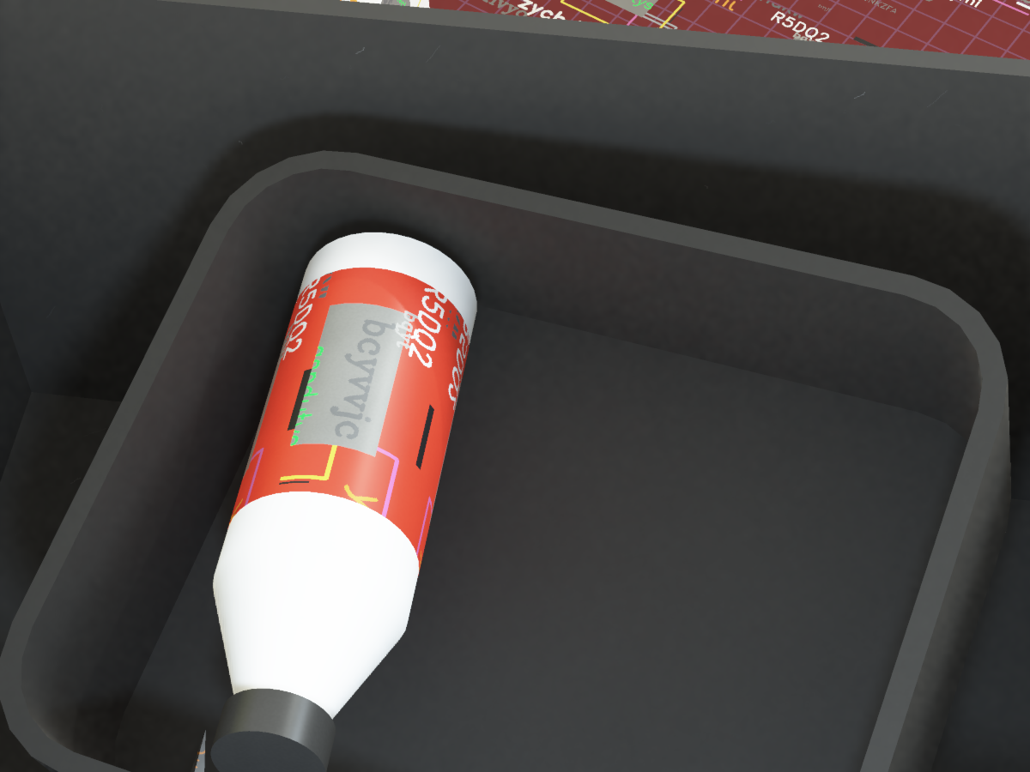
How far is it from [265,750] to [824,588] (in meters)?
0.171

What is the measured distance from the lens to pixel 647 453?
2.156 ft

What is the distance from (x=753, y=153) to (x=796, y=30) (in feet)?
5.265

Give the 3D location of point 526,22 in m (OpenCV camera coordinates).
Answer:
(0.003, -0.108, 0.651)

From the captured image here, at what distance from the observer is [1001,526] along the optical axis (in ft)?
2.009

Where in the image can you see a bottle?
(337, 494)

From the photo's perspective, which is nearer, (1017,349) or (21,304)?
(1017,349)

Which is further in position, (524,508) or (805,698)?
(524,508)

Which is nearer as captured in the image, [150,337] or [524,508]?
[524,508]

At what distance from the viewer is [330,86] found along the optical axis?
68.1cm

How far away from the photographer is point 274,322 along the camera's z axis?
0.684 metres

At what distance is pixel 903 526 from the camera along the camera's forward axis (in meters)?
0.629

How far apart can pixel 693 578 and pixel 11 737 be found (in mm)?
266

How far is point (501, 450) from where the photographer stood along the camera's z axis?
26.30 inches

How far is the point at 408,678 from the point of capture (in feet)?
2.098

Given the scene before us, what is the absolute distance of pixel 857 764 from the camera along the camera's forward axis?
1.966 ft

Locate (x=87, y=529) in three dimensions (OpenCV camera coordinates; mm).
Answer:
(-119, 40, 609)

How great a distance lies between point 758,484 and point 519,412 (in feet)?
0.258
